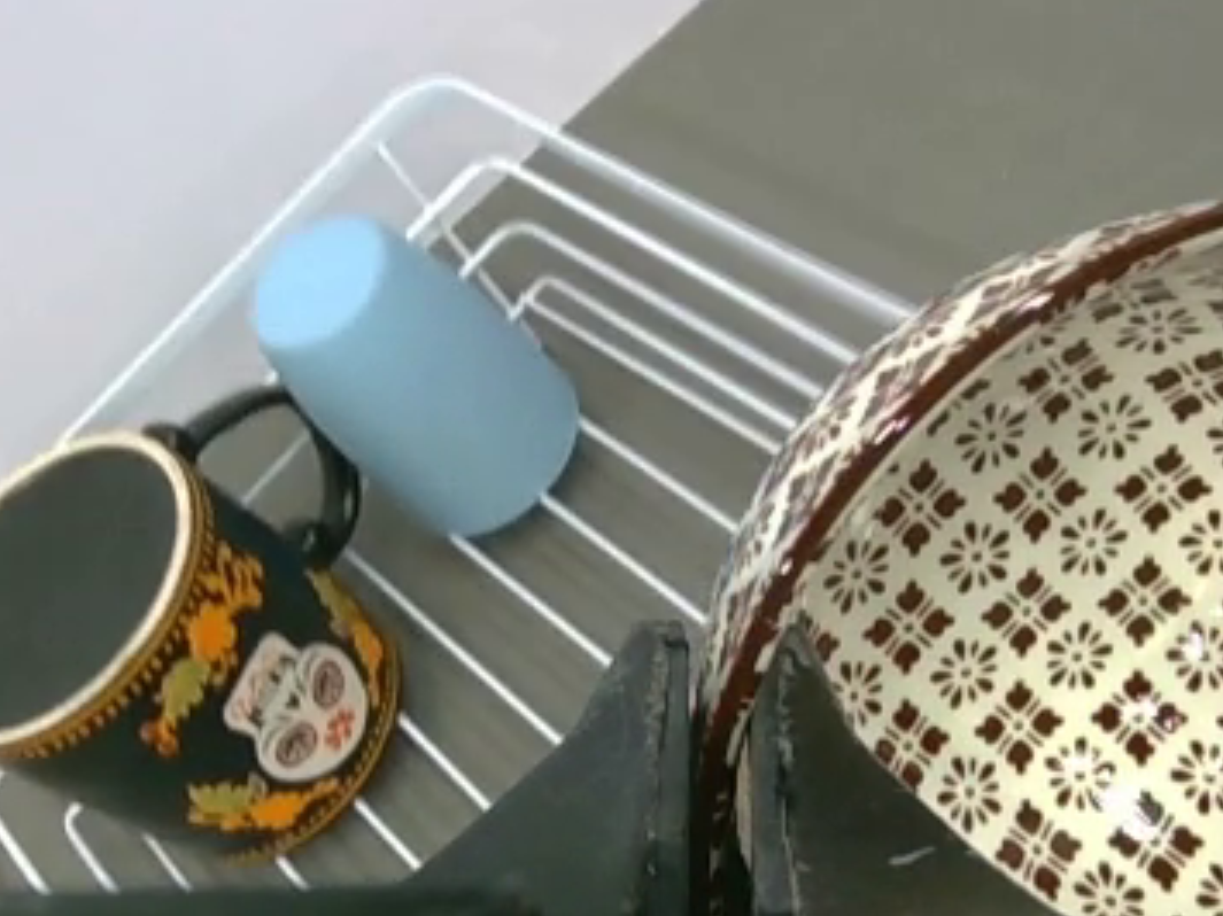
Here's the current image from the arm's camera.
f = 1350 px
Q1. Would the pale blue cup mostly fit inside a crop of the image's left half?
A1. yes

Q2. If the robot exchanged the positions of the pale blue cup and the black mug, would the black mug appear on the left or right of the pale blue cup?
A2. right

Q3. Would tapping the black mug from the left move it closer to the middle of the image?
A3. yes

